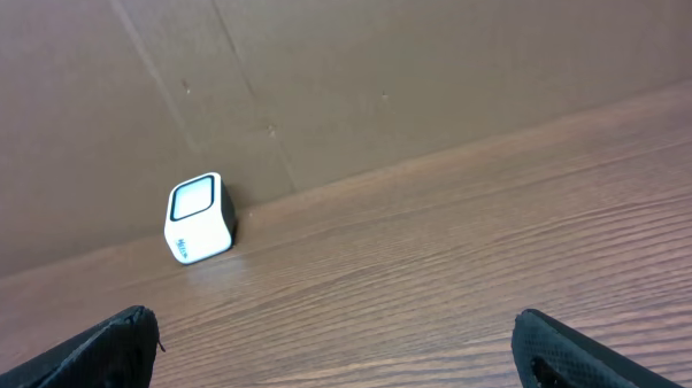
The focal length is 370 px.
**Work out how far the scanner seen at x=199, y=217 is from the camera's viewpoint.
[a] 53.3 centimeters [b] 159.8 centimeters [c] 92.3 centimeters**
[a]

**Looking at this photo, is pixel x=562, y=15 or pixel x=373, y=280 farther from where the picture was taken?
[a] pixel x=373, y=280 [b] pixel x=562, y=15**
[b]

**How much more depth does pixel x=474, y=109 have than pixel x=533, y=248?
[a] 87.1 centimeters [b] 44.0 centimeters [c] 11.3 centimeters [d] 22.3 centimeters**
[d]

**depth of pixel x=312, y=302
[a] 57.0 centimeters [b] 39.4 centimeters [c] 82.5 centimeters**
[b]

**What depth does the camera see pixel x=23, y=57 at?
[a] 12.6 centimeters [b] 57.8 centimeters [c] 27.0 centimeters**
[b]

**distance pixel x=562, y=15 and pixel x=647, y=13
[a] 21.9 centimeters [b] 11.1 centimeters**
[b]

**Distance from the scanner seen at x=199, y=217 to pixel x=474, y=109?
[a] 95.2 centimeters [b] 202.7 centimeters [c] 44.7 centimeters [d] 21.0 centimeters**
[c]

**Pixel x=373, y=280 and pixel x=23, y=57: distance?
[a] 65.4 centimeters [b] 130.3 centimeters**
[a]

